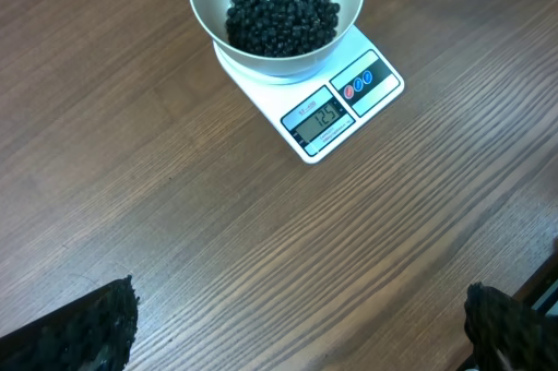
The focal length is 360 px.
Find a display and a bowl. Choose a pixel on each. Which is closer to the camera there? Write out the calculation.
Display: at (325, 115), depth ≈ 39.5 cm
Bowl: at (204, 0), depth ≈ 35.0 cm
Comparison: 35.0 < 39.5
Answer: bowl
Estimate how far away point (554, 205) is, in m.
0.41
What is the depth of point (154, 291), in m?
0.37
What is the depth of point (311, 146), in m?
0.39
